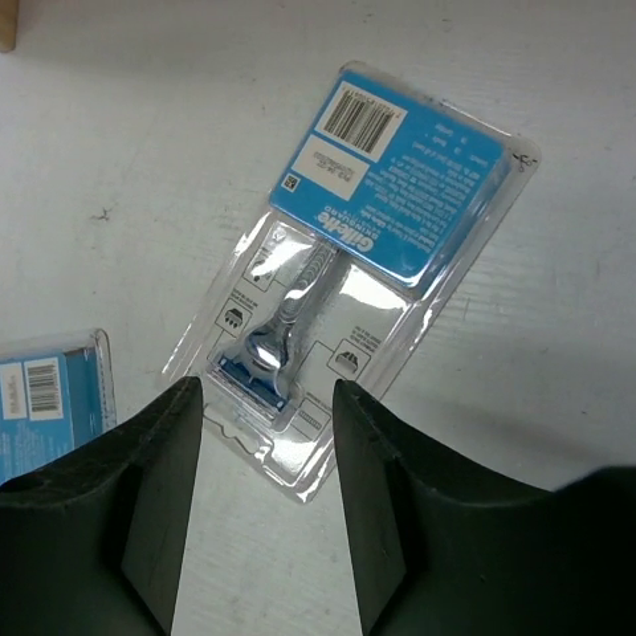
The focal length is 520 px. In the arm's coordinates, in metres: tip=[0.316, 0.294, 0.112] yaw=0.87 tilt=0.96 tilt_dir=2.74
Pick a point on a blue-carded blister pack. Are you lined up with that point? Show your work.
Blue-carded blister pack: at (398, 184)
Spot straight below the gripper: (349, 362)
Offset right in the image ≈ 0.026 m
Offset up in the image ≈ 0.077 m
Image right, in the arm's axes = (cos(yaw), sin(yaw)) = (cos(0.87), sin(0.87)) = (0.645, 0.764)
Image up, in the arm's axes = (-sin(yaw), cos(yaw)) = (-0.764, 0.645)
Move = offset right · image right + offset up · image up = 0.026 · (0.645, 0.764) + 0.077 · (-0.764, 0.645) = (-0.042, 0.070) m
Target = tip + move = (0.316, 0.294) + (-0.042, 0.070) = (0.274, 0.364) m
Length of the move = √((-0.042)² + 0.070²) = 0.082 m
Lined up (within 0.02 m)? 0.082 ≥ 0.02, so no
